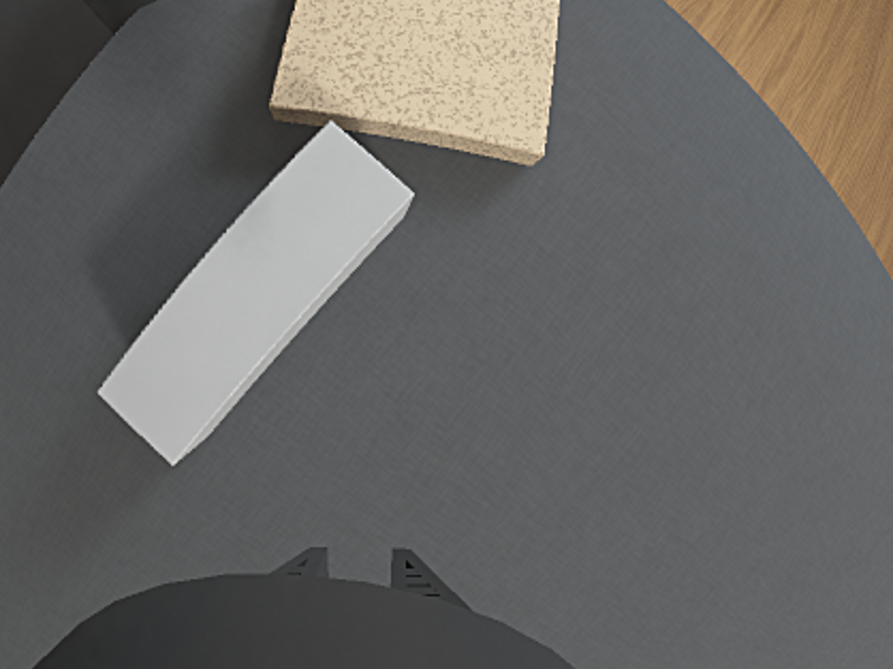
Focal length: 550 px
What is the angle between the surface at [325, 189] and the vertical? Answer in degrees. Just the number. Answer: 90
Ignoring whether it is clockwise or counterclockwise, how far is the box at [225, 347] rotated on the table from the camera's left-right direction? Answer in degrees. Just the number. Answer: 47
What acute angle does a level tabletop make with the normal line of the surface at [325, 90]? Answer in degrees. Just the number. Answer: 90
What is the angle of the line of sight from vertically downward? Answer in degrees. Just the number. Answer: 9
